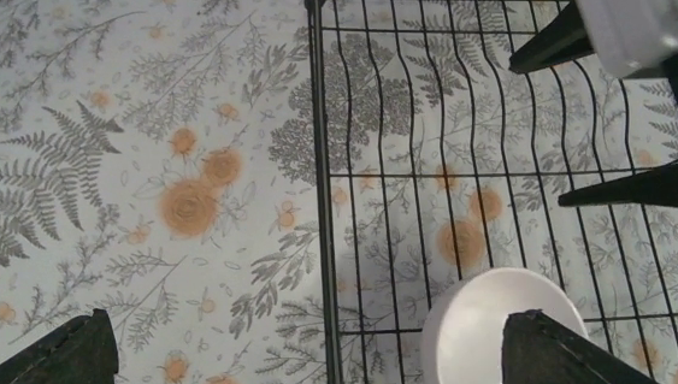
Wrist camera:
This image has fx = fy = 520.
Query: From the camera's point of view, is the spot at pixel (184, 350) or the spot at pixel (562, 134) farther away?
Result: the spot at pixel (562, 134)
Query: what is distance of the spot at pixel (151, 243) to the camera
A rough figure will do.
Result: around 16 inches
Query: What's the z-distance of the spot at pixel (269, 344) from the camera? A rough figure will do.
Result: around 15 inches
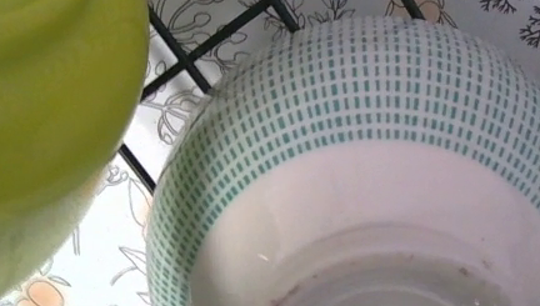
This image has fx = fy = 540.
Query: From the camera's point of view, is the spot at pixel (489, 266) or the spot at pixel (111, 302) farther away?
Result: the spot at pixel (111, 302)
Query: what is distance of the spot at pixel (233, 214) to the camera
A rough figure will do.
Result: around 4 inches
Query: What's the z-distance of the spot at pixel (71, 46) from the camera? A rough figure will do.
Result: around 3 inches
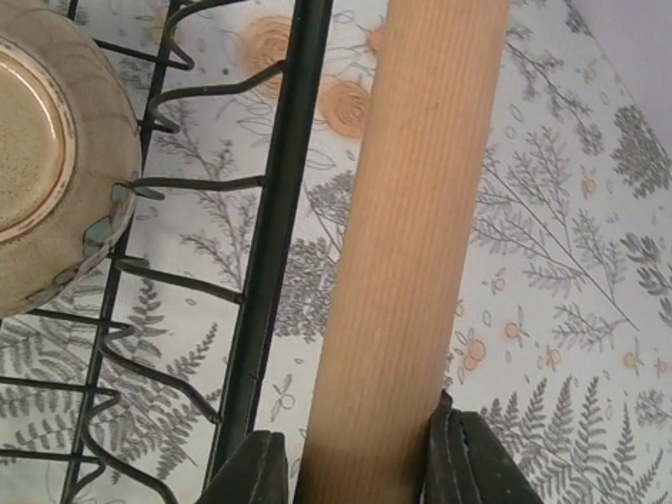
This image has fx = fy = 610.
Query: From the camera's point of view, is the spot at pixel (619, 154) or the spot at pixel (233, 256) farther away?
Result: the spot at pixel (619, 154)
Query: what is distance of the spot at pixel (404, 133) to the camera
A rough figure will do.
Result: around 3 inches
Query: What's the z-distance of the spot at pixel (365, 434) from the camera? A rough figure will do.
Result: around 3 inches
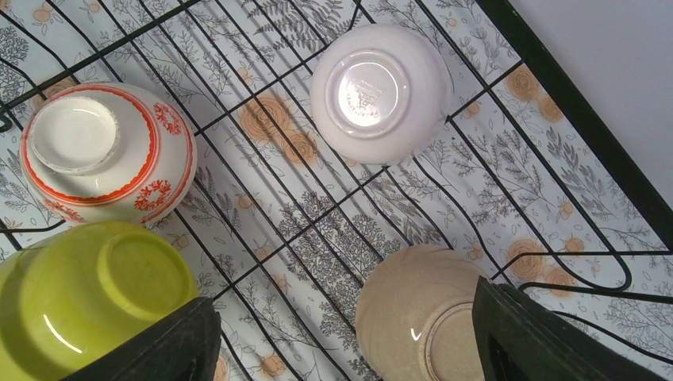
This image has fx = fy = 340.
Query: what is distance of the spot at pixel (648, 109) to the camera
A rough figure will do.
Result: around 12 inches
Query: What's the z-distance of the spot at pixel (324, 22) from the camera? A rough figure will do.
Result: around 13 inches
